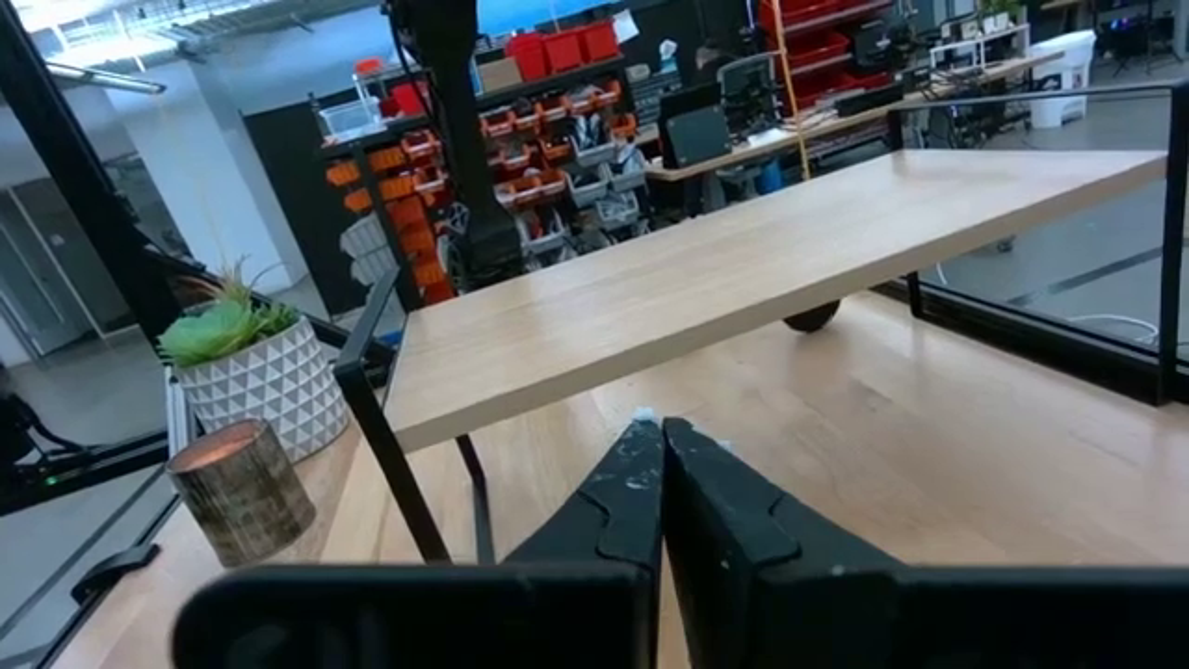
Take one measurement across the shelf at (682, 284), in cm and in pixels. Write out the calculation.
Real size ≈ 39.3 cm
Edge pixels: (391, 391), (1048, 152)
Size in the image = √((1048 − 391)² + (391 − 152)²) = 699 px
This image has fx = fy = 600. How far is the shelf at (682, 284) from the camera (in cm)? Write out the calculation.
Depth = focal length × real size ÷ size in the image = 600 × 39.3 ÷ 699 = 33.7 cm
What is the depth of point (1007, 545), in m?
0.288
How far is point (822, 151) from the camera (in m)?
2.646
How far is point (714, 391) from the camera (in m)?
0.509
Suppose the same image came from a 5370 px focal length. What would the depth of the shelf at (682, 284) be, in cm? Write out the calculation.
Depth = focal length × real size ÷ size in the image = 5370 × 39.3 ÷ 699 = 301.9 cm
